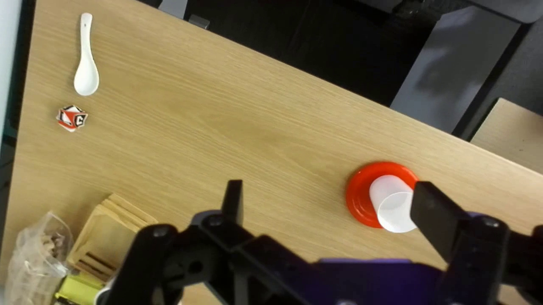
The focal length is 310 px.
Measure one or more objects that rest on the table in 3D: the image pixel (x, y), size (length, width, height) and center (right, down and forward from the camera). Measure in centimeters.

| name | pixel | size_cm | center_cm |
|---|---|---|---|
| red and white die | [71, 118] | [4.5, 4.3, 2.7] | [-36.9, -6.6, 58.3] |

